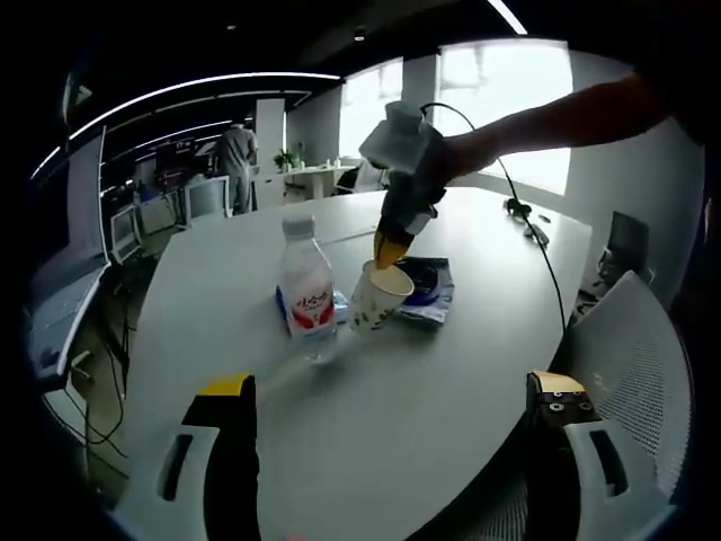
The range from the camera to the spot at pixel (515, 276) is 0.497 meters.
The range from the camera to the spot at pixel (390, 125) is 0.205 meters.
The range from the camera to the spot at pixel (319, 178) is 3.601 meters.
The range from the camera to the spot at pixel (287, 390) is 0.236 meters.
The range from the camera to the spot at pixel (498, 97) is 1.879 meters.
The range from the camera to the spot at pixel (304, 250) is 0.216 meters.
